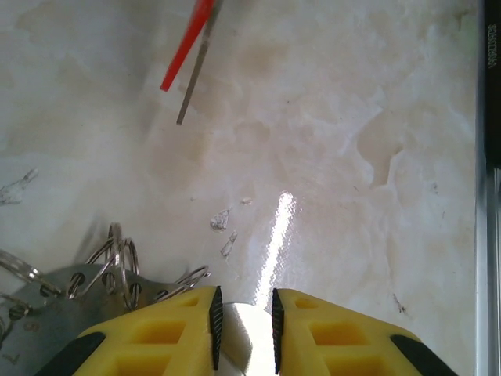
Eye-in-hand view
> How far should the end effector advance along its axis to be level with the small scuff @ (11, 193)? Measure in cm. Answer in JSON.
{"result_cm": 2}
> Estimate the sideways and vertical offset of the small scuff @ (11, 193) from the gripper's line of sight. Measure in cm. Answer in JSON. Use signs: + is right and up.
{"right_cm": -8, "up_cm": 3}
